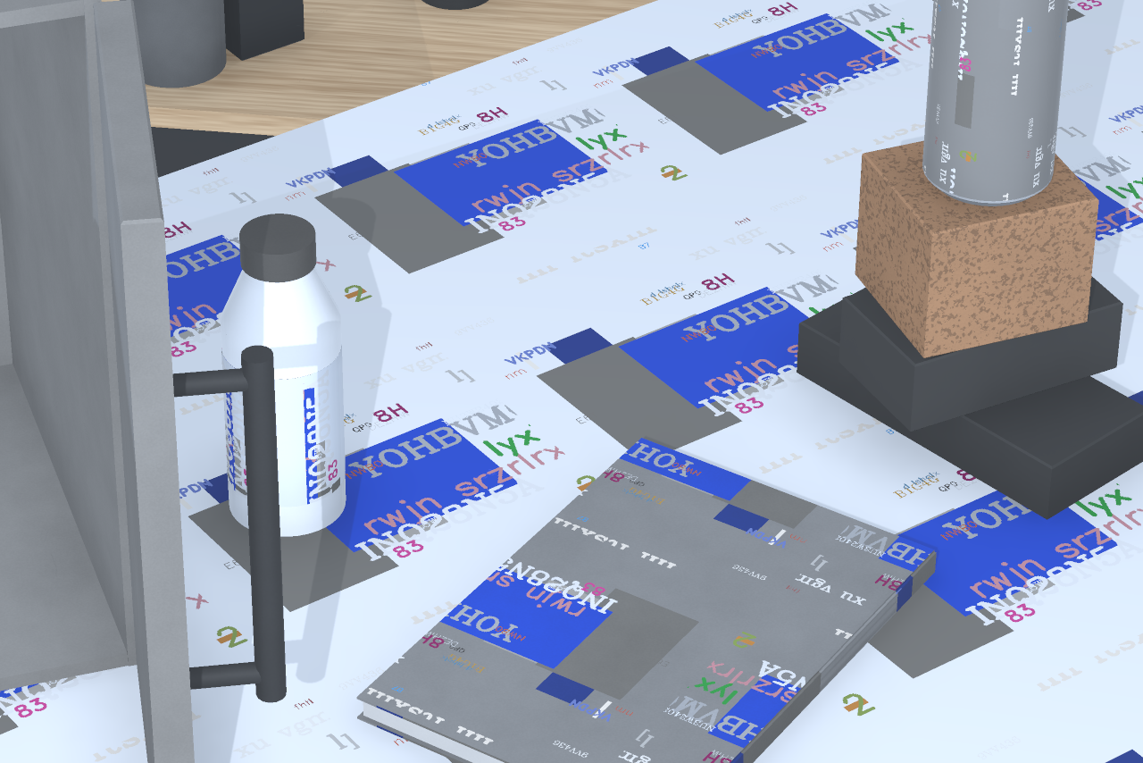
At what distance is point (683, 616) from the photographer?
161.6cm

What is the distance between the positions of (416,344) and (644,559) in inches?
7.62

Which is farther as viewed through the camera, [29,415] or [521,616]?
[29,415]

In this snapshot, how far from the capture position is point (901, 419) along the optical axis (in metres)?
1.695

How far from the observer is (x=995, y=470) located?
170.0 cm

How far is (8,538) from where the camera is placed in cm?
166.2

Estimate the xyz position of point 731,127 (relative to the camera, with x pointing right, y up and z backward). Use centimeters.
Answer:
(7.6, 12.0, -194.1)

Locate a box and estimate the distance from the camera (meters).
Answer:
[971,255], 1.655 meters

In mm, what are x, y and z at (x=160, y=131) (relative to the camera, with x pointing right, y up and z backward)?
(-318, 193, -3178)

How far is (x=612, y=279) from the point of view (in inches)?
72.16

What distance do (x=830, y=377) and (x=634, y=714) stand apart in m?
0.246

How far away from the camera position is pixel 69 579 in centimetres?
164.0

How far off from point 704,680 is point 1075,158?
442 millimetres

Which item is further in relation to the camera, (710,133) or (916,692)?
(710,133)

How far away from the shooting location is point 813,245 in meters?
1.857

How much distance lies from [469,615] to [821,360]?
0.227 m

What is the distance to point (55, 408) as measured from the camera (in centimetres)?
166.8

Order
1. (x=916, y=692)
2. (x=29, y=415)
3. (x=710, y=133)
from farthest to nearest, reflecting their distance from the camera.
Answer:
1. (x=710, y=133)
2. (x=29, y=415)
3. (x=916, y=692)
